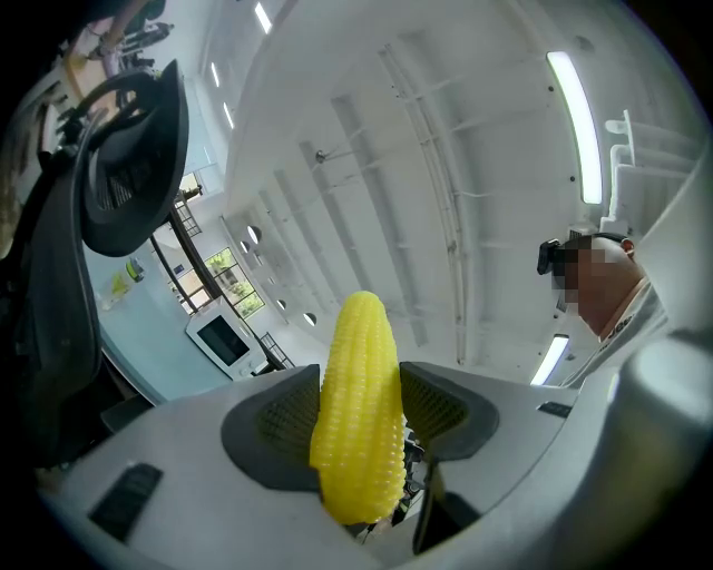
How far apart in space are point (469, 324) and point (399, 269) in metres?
1.633

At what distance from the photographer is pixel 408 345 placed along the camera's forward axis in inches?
179.60

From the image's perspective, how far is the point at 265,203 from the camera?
5151 millimetres

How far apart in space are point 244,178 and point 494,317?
6412 mm

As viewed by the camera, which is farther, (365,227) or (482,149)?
(365,227)

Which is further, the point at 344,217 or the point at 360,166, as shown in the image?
the point at 344,217

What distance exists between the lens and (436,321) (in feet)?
11.180

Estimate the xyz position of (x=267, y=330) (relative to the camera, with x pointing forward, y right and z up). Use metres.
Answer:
(7.592, -4.476, -2.323)

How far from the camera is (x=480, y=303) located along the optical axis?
7.722 ft

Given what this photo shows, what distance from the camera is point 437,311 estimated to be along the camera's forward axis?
3.245 meters

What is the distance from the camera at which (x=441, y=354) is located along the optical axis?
382.1 centimetres

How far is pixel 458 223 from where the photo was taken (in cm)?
186.4

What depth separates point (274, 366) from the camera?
131.1 centimetres

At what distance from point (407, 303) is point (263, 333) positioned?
718.1 cm

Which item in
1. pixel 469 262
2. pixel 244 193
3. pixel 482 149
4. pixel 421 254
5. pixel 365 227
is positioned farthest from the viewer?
pixel 244 193

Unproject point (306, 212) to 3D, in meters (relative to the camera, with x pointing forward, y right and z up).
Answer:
(4.370, -1.432, 1.984)

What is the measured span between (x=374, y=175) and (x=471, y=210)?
63.82 inches
